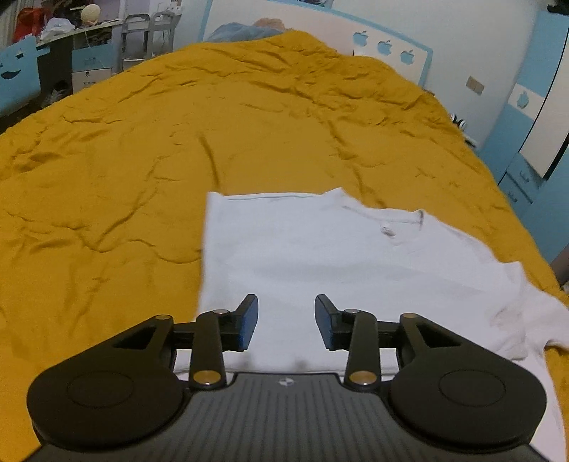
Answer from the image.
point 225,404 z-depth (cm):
5
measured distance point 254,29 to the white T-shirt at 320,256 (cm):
137
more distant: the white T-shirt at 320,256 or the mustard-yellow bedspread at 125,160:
mustard-yellow bedspread
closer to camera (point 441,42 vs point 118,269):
point 118,269
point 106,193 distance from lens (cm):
30
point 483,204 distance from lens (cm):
55
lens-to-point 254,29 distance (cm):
107
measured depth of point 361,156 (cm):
54
